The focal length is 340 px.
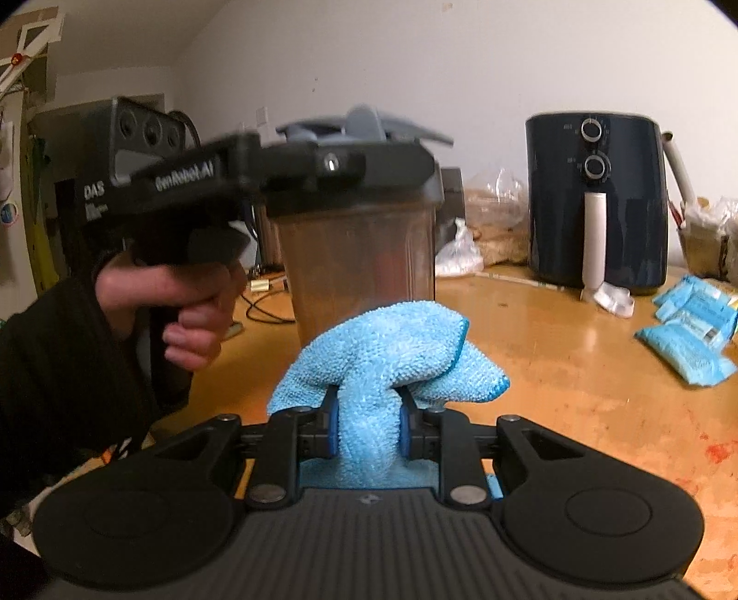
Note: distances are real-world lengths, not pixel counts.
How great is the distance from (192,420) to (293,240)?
202mm

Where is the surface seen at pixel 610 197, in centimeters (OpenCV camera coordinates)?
(35.1, -15.1, 39.2)

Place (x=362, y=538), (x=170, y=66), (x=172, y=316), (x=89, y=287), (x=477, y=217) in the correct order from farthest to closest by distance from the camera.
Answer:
1. (x=170, y=66)
2. (x=477, y=217)
3. (x=172, y=316)
4. (x=89, y=287)
5. (x=362, y=538)

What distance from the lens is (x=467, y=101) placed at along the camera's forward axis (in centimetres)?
88.3

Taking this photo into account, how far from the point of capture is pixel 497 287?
531 millimetres

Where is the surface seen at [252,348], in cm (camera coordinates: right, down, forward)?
(-13.9, 5.8, 39.1)

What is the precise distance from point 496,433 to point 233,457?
0.225 ft

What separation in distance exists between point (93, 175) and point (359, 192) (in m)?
0.134

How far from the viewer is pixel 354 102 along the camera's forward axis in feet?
3.728

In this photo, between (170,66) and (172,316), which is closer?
(172,316)

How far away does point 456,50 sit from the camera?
32.82 inches

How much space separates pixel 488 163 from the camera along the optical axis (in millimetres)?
911

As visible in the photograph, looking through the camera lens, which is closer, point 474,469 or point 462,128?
point 474,469

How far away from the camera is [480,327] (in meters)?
0.388

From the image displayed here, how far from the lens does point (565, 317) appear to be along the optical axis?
385 mm

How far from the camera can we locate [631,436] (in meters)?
0.172

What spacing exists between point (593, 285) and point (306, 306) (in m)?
0.408

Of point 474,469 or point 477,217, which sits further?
point 477,217

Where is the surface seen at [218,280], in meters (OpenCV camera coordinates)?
(-0.083, -0.011, 0.178)

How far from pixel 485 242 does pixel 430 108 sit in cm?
53.0

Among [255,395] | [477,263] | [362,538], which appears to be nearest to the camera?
[362,538]

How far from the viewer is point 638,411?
0.194 m

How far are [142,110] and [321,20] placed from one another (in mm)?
1449
